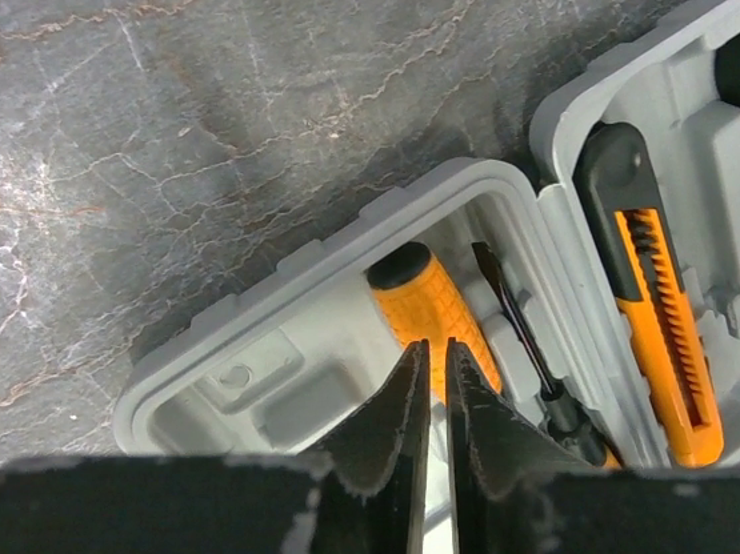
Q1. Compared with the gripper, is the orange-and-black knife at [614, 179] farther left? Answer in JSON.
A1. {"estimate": false}

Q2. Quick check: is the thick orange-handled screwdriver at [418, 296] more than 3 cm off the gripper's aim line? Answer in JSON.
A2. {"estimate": false}

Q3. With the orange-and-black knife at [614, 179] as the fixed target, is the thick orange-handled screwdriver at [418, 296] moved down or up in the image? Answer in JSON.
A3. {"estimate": "up"}

